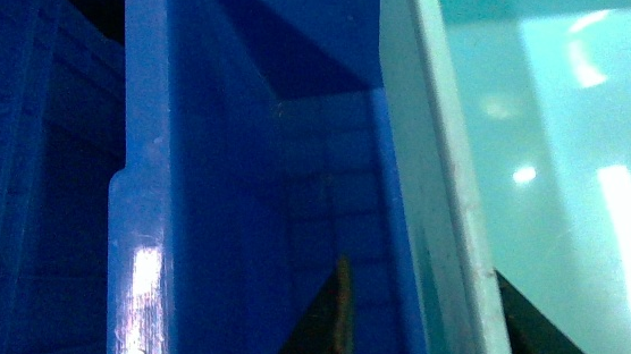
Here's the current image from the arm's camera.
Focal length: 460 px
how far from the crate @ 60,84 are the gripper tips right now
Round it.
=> 16 inches
